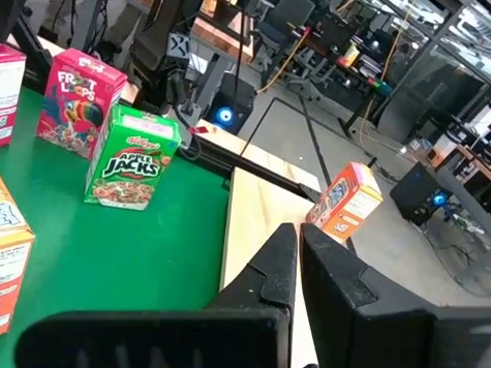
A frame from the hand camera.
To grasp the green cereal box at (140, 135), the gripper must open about 0.074 m.
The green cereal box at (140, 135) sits 0.363 m from the camera.
